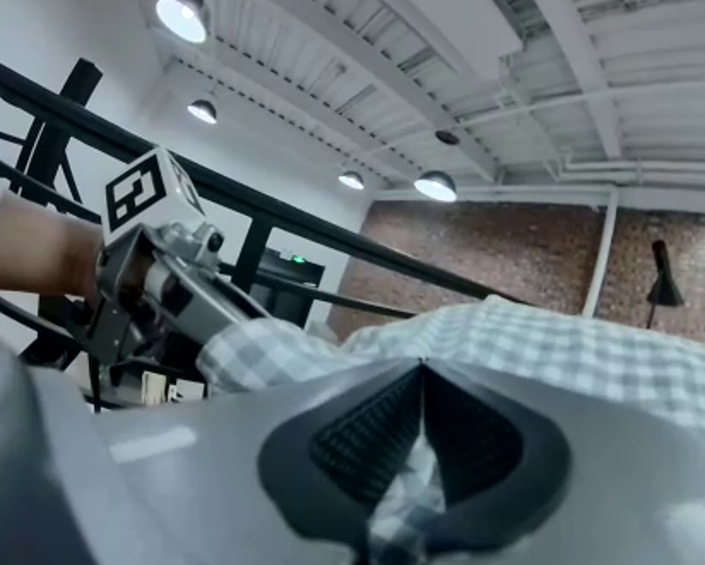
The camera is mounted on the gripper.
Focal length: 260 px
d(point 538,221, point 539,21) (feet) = 7.8
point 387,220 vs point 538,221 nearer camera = point 538,221
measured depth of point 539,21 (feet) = 3.1
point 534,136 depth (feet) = 6.5
